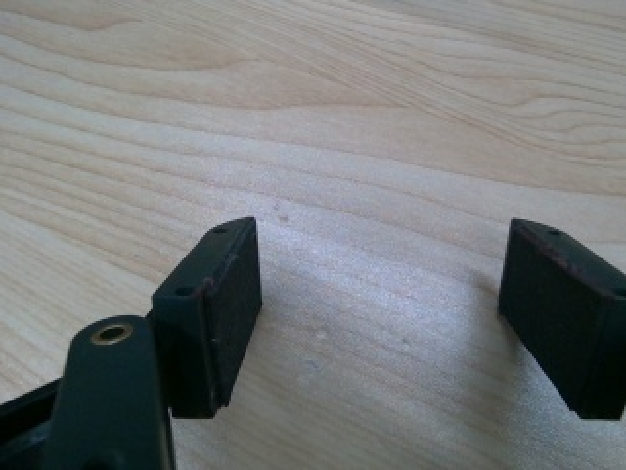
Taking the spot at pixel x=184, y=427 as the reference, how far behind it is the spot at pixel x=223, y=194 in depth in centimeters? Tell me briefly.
Close to 3.2cm.

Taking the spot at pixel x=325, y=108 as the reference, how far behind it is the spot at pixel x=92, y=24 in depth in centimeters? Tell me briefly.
Close to 2.8cm.

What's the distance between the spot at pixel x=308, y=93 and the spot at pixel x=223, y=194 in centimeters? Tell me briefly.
Close to 4.8cm.

